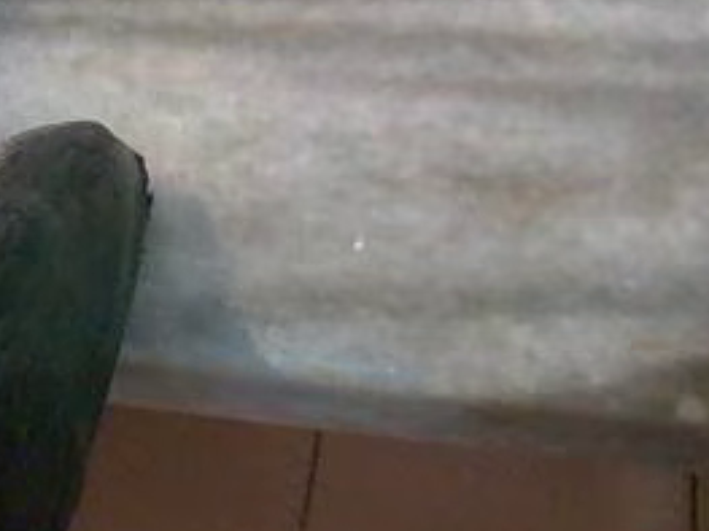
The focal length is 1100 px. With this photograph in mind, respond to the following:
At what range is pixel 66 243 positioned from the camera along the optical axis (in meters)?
0.08

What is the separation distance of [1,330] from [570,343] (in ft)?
0.17

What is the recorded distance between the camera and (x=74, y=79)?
0.11 metres

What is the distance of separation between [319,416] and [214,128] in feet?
0.10

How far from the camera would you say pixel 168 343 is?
10.3 cm

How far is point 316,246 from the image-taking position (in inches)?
4.07

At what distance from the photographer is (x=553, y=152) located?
10.5 cm

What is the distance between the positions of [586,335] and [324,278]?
24 mm

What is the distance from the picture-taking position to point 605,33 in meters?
0.11

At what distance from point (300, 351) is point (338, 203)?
0.01m

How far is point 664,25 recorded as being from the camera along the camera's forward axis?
0.11 meters

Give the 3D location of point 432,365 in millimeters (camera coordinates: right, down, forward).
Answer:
(7, 9, 99)

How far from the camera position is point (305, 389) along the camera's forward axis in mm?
100

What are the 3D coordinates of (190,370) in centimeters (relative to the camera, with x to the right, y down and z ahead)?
(-1.5, 0.9, 10.3)

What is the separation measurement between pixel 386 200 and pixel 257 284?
0.048 ft

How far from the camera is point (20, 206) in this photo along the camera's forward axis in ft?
0.27

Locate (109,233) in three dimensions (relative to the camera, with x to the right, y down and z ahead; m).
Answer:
(-0.021, -0.003, 0.093)

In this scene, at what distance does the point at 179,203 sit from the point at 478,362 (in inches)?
1.27
